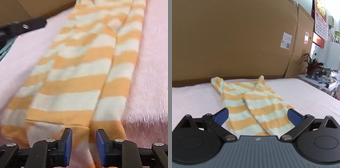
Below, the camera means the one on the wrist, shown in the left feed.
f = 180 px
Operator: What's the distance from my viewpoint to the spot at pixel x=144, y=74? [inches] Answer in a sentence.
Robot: The spot at pixel x=144, y=74 is at a depth of 6.9 inches.
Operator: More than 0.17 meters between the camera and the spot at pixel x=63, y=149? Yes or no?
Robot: No
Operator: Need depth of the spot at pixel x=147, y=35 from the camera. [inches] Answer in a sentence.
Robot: In camera coordinates, the spot at pixel x=147, y=35 has a depth of 8.5 inches.
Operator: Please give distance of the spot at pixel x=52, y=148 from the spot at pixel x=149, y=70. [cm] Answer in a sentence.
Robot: Going straight from the spot at pixel x=52, y=148 to the spot at pixel x=149, y=70 covers 12.7 centimeters.
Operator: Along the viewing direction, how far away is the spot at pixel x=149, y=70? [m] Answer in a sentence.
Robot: The distance from the camera to the spot at pixel x=149, y=70 is 0.175 meters.
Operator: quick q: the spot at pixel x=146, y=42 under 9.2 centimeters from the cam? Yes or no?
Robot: No
